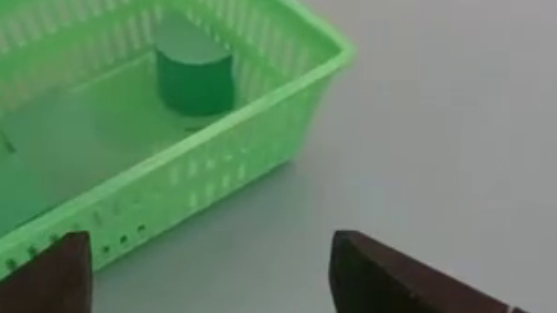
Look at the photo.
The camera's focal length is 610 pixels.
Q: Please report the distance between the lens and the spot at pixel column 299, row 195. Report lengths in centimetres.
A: 23.3 centimetres, roughly.
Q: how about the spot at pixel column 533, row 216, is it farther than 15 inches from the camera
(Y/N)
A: N
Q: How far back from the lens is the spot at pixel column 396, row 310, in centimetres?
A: Maybe 8.7 centimetres.
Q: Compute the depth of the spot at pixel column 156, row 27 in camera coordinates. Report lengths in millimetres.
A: Looks like 263 millimetres.
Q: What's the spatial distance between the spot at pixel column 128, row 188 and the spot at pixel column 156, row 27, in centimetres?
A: I get 12.0 centimetres.
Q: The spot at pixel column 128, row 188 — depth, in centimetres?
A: Estimated at 16.3 centimetres.
